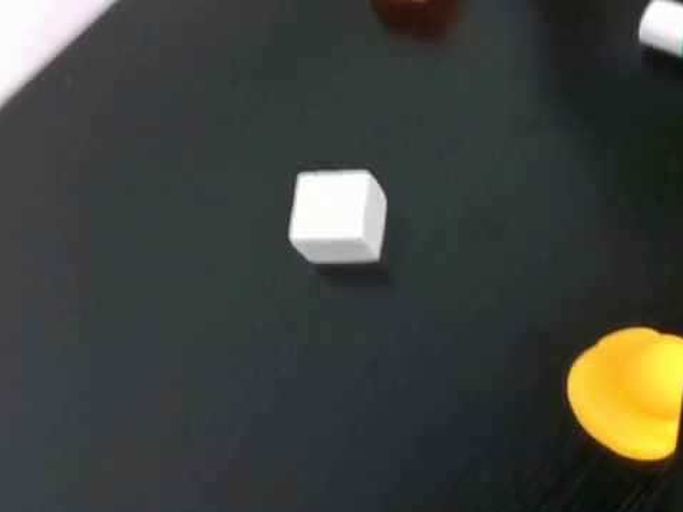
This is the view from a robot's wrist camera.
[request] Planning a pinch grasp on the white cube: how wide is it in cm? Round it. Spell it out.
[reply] four centimetres
